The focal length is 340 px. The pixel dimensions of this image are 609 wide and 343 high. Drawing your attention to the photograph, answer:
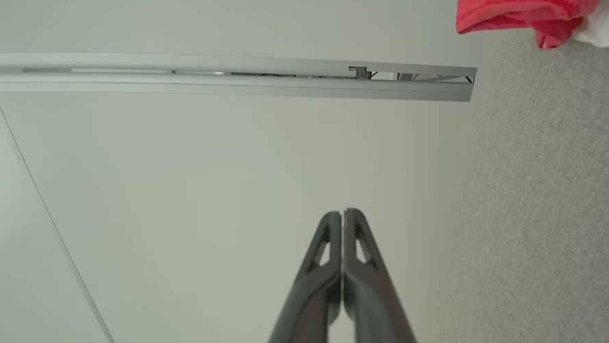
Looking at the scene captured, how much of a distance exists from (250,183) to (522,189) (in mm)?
654

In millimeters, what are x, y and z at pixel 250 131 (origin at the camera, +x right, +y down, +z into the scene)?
(-117, -87, 768)

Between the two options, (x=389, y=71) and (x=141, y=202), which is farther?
(x=141, y=202)

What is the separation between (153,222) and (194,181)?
0.177 m

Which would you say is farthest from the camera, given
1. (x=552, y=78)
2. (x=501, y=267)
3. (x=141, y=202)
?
(x=141, y=202)

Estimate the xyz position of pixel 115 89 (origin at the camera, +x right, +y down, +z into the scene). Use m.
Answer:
(-0.396, -0.171, 0.762)

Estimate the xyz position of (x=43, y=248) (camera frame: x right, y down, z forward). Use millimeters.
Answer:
(-708, 212, 967)

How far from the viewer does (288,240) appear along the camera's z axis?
884 millimetres

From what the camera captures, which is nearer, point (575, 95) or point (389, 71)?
point (575, 95)

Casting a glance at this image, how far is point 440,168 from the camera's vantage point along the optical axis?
2.459 ft

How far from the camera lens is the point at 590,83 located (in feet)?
0.576

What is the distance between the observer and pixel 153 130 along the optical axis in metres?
0.793

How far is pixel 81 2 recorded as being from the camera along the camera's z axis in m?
0.697

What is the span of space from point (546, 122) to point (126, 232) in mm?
965

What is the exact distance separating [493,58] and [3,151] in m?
1.041

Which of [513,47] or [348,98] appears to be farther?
[348,98]

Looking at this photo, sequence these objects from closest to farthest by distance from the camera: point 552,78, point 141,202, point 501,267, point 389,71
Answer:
1. point 552,78
2. point 501,267
3. point 389,71
4. point 141,202

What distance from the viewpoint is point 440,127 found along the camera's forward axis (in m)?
0.711

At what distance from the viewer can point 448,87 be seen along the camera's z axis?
0.679 meters

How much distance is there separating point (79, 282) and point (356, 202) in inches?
32.93

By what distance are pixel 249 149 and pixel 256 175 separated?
6.6cm

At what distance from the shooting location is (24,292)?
3.450 feet

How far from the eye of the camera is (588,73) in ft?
0.585
